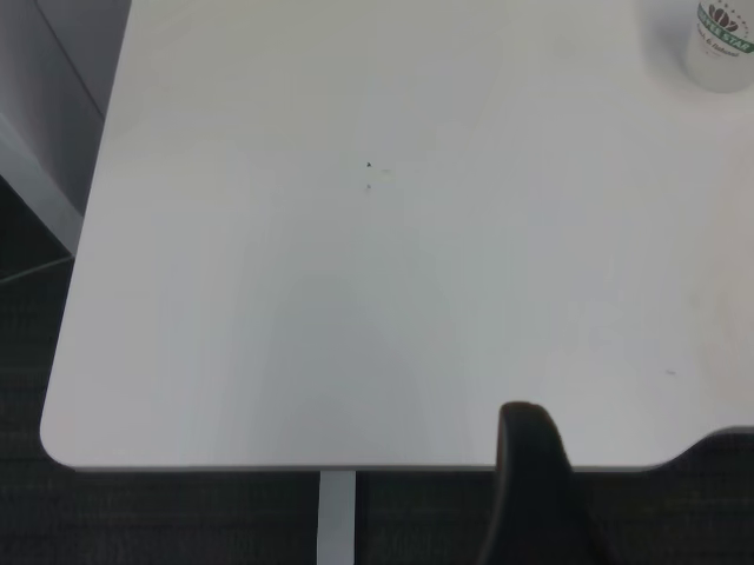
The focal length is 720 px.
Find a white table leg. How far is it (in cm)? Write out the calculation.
Position in the image: (336, 524)
Edges: (319, 517), (355, 518)
Span in pixels = √((355 - 319)² + (518 - 517)²) = 36 px
Actual span ≈ 6.4 cm
Depth = focal length × actual span / span in pixels = 720 × 6.4 / 36 = 128.0 cm
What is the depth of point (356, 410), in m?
0.50
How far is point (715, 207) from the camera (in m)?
0.55
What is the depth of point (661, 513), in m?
1.28
